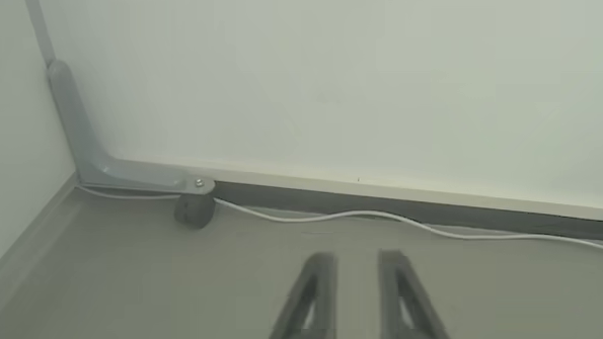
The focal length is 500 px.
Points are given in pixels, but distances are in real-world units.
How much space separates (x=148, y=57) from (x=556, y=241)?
2.351 feet

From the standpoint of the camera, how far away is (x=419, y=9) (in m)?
0.659

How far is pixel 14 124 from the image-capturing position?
69.5 cm

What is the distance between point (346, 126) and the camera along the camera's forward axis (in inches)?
30.64

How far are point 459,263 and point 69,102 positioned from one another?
2.083ft

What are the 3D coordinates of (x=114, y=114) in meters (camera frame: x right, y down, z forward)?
(-0.292, -0.084, 0.841)

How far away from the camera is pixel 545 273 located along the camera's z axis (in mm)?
741

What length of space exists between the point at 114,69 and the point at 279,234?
349 millimetres

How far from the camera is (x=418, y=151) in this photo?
781 mm

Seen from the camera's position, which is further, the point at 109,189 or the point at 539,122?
the point at 109,189

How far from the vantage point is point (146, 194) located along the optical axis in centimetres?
88.7

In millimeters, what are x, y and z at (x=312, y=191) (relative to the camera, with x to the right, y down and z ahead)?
(22, 38, 848)

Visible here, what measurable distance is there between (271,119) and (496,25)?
35.4cm

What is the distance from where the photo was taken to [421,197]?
32.03 inches

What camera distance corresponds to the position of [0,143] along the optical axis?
0.671 meters

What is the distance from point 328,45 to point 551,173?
406 millimetres

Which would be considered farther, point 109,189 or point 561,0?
point 109,189

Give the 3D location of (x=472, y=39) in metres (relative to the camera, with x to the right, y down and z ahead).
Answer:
(0.232, -0.176, 0.667)

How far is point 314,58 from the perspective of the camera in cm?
72.6

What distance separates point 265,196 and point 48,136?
331 mm
